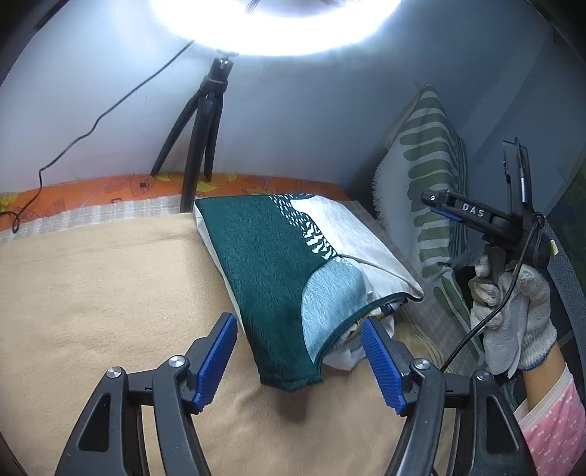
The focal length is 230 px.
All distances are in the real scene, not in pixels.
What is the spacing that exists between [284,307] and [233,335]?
2.78 inches

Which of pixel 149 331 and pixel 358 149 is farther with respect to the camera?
pixel 358 149

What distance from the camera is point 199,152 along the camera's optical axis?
23.4 centimetres

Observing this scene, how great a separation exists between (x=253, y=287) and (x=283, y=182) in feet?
1.12

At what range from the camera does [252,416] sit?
13.9 centimetres

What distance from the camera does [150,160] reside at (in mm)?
276

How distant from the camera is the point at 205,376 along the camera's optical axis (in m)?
0.07

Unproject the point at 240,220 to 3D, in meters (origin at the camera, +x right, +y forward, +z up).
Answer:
(-0.053, 0.224, 0.018)

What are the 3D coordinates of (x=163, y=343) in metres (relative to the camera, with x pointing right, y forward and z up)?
(-0.107, 0.149, -0.084)

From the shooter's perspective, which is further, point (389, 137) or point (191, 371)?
point (389, 137)

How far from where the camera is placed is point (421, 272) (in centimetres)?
49.3

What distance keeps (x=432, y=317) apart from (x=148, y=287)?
0.46 m

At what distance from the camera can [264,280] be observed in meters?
0.18

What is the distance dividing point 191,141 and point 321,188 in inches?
14.64

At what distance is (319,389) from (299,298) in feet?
0.31

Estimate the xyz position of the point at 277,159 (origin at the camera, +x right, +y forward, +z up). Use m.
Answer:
(-0.032, 0.438, 0.158)

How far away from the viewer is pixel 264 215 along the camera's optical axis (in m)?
0.25

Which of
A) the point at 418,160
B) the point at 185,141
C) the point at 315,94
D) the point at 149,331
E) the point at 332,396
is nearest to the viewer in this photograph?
the point at 149,331

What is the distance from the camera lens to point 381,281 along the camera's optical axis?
26.9 centimetres

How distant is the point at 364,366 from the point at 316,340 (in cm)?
10.2

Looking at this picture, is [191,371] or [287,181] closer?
[191,371]

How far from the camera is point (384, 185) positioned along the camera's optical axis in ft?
1.77

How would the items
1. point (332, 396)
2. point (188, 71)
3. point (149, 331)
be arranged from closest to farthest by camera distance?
point (149, 331) < point (332, 396) < point (188, 71)
